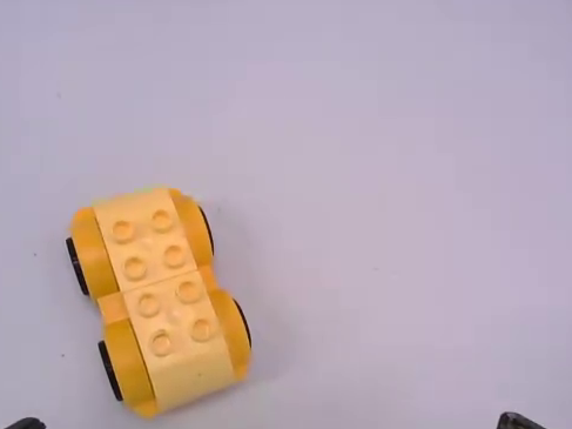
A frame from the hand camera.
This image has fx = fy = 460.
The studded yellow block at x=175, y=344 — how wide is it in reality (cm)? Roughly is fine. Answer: 5
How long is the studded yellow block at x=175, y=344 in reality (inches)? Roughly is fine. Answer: 4
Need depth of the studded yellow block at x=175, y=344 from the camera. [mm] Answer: 176
